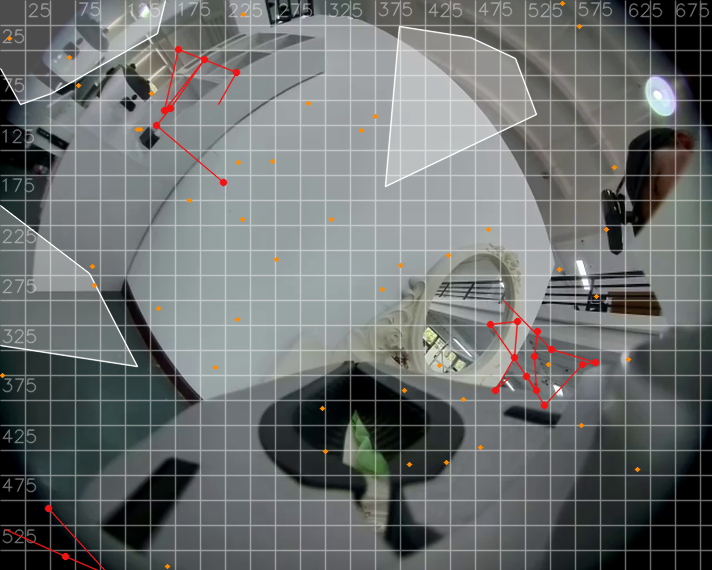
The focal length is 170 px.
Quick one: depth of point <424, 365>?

Looks like 22.9 inches.

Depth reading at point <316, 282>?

23.4 inches from the camera.

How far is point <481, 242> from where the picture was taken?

26.2 inches from the camera.

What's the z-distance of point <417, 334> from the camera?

It's 22.8 inches away.

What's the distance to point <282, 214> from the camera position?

About 23.1 inches from the camera.

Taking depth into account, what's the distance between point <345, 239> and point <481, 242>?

About 24.6 inches apart.

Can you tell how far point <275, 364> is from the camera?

About 22.1 inches from the camera.

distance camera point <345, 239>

It's 23.9 inches away.

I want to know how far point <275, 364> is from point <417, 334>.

Around 21.4 inches.

